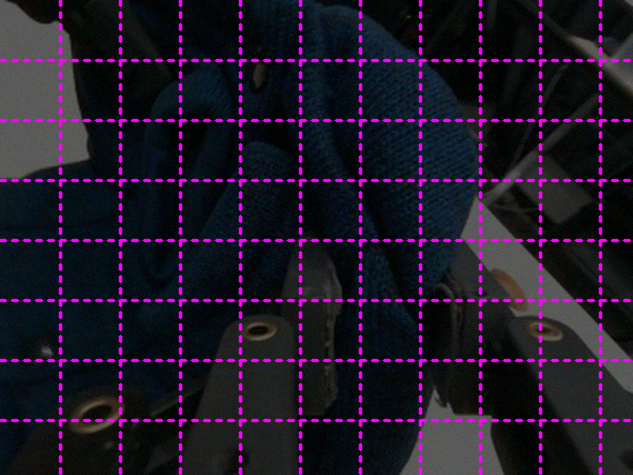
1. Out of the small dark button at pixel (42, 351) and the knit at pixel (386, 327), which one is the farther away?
small dark button
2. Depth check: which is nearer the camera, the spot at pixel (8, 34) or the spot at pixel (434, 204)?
spot at pixel (434, 204)
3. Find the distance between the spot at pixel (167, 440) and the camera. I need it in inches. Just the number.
2.6
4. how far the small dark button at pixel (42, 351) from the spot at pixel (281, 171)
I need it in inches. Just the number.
5.3
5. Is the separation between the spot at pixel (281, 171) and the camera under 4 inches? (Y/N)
N
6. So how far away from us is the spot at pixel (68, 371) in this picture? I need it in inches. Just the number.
7.1
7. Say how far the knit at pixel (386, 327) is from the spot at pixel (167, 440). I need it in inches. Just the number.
1.7
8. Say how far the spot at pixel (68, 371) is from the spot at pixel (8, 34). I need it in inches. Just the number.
9.7
